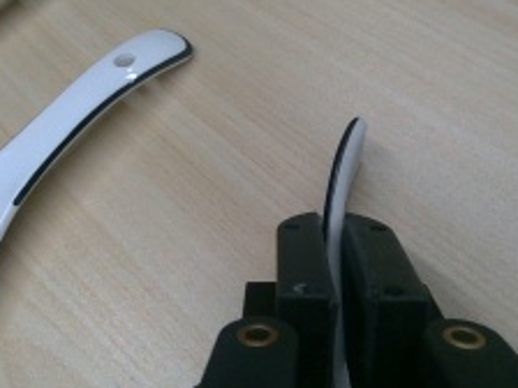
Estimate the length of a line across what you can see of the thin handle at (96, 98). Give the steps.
True size ≈ 6.5 cm
Edges: (4, 180), (173, 32)
Size in the image = √((173 − 4)² + (180 − 32)²) = 225 px
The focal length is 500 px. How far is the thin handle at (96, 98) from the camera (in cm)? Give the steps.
Distance = focal length × true size / size in the image = 500 × 6.5 / 225 = 14.4 cm
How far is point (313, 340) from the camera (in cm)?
7.4
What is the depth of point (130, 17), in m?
0.167
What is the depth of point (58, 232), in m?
0.139
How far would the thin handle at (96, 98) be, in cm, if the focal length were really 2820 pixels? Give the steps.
Distance = focal length × true size / size in the image = 2820 × 6.5 / 225 = 81.5 cm
